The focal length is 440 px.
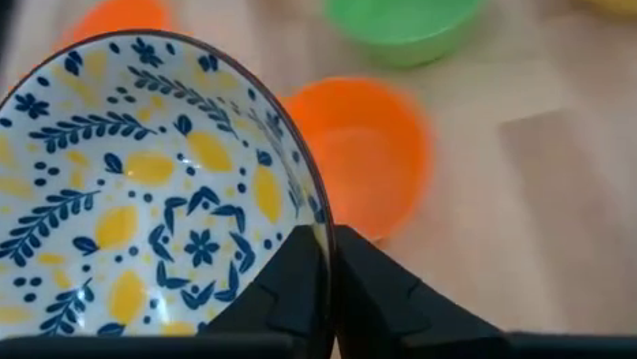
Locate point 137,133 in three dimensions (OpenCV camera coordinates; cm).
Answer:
(-6.0, -1.5, 14.2)

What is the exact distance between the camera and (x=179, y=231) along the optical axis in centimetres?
14.6

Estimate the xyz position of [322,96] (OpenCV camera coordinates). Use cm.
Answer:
(0.2, -5.8, 30.7)

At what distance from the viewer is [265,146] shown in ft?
0.427

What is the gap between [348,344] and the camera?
8.6 centimetres

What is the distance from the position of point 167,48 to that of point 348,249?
0.243 feet

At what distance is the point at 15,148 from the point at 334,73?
0.869 feet

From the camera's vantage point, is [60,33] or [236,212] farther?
[60,33]

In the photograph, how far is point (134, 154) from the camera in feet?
0.478

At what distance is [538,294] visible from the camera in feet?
0.859

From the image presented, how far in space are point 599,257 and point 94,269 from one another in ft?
0.860

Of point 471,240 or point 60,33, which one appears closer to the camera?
point 471,240

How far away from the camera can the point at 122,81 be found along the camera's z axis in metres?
0.130

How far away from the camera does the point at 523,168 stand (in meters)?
0.292

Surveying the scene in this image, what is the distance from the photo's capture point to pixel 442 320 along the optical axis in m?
0.064

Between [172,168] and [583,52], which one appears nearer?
[172,168]

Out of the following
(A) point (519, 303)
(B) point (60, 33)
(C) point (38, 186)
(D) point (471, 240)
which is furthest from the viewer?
(B) point (60, 33)

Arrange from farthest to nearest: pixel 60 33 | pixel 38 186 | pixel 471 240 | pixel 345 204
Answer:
pixel 60 33 → pixel 345 204 → pixel 471 240 → pixel 38 186

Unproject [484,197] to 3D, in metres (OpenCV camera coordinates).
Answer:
(0.106, 0.011, 0.291)

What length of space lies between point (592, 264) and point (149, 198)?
0.244m

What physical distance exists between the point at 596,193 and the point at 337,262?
0.245 metres

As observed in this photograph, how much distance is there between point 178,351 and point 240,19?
42.2 cm

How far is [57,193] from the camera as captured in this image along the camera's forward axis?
14.3 cm
